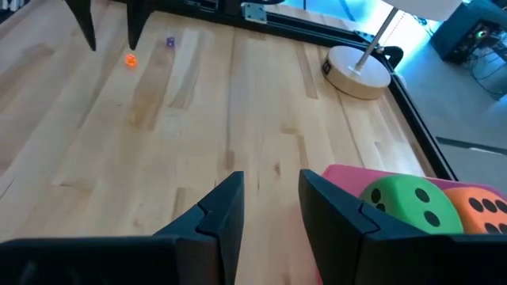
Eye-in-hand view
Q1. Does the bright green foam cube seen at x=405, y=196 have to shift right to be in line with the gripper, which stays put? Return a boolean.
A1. False

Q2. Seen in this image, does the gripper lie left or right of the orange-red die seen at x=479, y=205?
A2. Left.

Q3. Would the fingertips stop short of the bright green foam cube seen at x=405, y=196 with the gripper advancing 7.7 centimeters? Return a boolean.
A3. True

